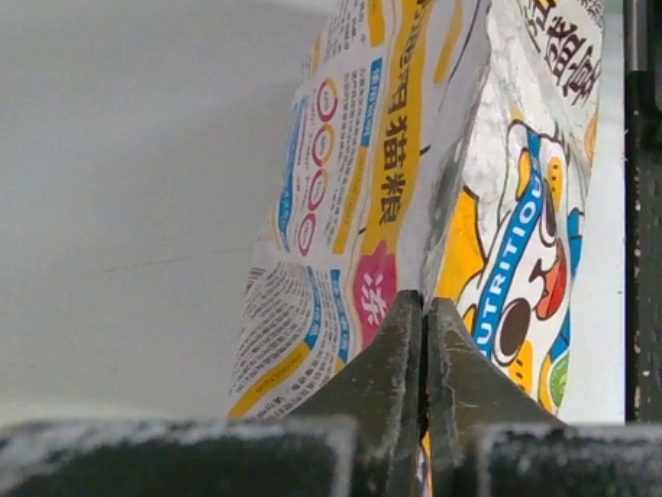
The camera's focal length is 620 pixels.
farther of pixel 288,305 and pixel 597,186	Pixel 597,186.
range pixel 506,139 to pixel 288,305	11.8 centimetres.
Euclidean distance pixel 183,286 to pixel 142,45	16.8 centimetres.
deeper of pixel 257,86 and pixel 506,139	Pixel 257,86.
estimated depth of pixel 142,45	45.1 centimetres.
d(pixel 291,87, pixel 257,86)	2.4 centimetres.
